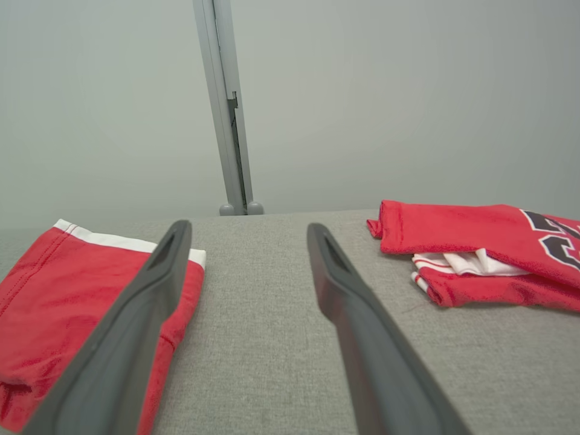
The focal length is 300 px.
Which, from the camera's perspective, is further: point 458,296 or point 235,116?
point 235,116

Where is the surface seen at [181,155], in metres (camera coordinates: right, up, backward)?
(-0.248, 0.142, -0.644)

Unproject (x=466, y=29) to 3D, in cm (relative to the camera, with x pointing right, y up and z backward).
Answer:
(30.7, 32.9, -53.6)

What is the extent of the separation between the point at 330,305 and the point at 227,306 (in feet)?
0.630

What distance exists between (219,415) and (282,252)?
176 mm

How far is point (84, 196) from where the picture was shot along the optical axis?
69.7cm

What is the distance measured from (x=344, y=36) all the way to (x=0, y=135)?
2.673 feet

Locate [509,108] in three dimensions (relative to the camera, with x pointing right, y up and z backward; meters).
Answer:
(0.419, 0.210, -0.603)

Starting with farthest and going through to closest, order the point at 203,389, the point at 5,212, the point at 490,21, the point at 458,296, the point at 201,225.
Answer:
the point at 5,212, the point at 490,21, the point at 201,225, the point at 458,296, the point at 203,389

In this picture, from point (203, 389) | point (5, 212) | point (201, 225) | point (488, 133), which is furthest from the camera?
point (5, 212)

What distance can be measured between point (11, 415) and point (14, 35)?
2.416ft

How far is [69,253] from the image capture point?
0.238 meters

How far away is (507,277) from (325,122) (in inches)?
17.31

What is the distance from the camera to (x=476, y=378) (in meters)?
0.204

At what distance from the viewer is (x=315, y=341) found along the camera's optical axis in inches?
8.93

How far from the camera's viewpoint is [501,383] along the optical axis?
201 mm

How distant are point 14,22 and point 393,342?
83.8cm

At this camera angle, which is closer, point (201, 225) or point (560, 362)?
point (560, 362)

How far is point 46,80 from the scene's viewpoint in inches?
21.97

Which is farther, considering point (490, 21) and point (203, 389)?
point (490, 21)

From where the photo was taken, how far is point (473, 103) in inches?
23.58

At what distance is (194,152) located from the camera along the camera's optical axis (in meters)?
0.642

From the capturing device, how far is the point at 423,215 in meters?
0.343
